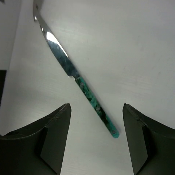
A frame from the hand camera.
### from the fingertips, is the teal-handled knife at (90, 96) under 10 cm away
yes

